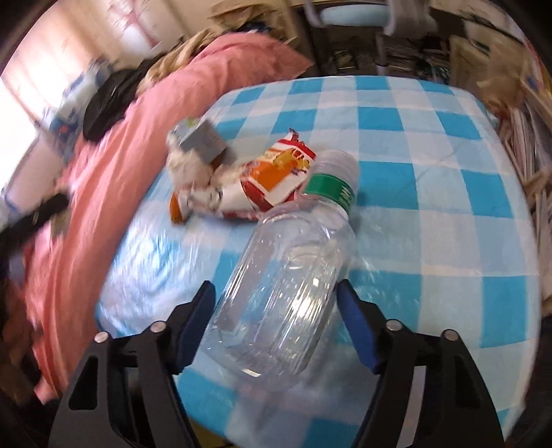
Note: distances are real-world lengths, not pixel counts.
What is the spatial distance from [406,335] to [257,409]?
4.75 inches

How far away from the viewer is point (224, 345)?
102 mm

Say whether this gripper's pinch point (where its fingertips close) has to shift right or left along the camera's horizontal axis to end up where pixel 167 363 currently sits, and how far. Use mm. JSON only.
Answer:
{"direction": "left", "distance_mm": 40}

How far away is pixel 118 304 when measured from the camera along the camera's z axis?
0.20m

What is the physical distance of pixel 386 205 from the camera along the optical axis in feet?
0.54

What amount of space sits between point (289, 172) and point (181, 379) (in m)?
0.21

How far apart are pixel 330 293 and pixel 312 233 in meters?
0.04

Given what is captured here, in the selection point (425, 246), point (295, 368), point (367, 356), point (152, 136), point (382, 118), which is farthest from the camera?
point (152, 136)

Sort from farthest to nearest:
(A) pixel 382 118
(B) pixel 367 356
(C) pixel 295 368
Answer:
(A) pixel 382 118 > (C) pixel 295 368 > (B) pixel 367 356

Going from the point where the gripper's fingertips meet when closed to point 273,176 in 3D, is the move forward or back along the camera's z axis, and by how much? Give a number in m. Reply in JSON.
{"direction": "forward", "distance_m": 0.052}

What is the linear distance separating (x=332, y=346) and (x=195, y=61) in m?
0.86

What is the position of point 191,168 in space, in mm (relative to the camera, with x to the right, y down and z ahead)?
(-94, -70, 214)

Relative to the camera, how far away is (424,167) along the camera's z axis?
0.17 m

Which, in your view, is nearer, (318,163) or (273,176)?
(318,163)

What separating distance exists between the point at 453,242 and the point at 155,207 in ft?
1.13

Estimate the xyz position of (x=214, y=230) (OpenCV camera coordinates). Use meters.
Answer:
(-0.063, -0.002, 0.211)

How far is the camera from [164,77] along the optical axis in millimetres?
590

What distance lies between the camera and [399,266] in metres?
0.14

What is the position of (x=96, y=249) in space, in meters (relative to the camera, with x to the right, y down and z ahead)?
(-0.273, 0.027, 0.235)

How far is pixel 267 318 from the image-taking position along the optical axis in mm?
103

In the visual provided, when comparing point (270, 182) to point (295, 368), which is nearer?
point (295, 368)

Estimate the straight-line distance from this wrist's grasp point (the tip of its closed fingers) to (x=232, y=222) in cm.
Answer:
10.1

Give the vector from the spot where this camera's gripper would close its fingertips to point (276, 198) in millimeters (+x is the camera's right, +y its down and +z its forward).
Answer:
(-1, -65, 49)

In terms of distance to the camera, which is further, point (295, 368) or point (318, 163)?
point (318, 163)

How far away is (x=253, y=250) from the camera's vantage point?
0.405 ft

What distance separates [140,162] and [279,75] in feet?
1.68

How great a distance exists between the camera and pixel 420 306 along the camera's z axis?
11.7cm
